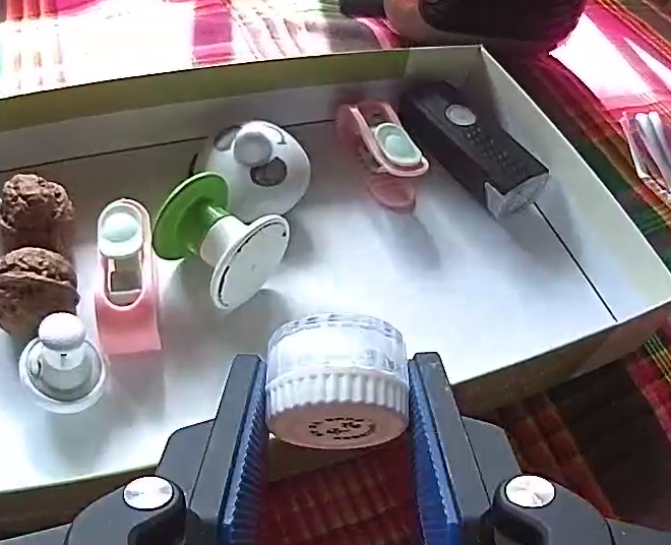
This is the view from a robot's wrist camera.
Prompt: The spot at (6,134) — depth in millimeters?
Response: 208mm

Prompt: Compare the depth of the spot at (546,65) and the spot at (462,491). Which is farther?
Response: The spot at (546,65)

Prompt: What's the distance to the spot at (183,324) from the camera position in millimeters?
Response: 195mm

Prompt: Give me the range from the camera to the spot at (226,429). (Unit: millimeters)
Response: 96mm

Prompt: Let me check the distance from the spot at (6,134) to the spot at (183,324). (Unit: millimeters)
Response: 102mm

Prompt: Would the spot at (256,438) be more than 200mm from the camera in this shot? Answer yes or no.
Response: No

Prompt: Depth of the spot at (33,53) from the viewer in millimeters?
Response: 274mm

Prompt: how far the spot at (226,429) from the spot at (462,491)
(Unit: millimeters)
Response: 37mm

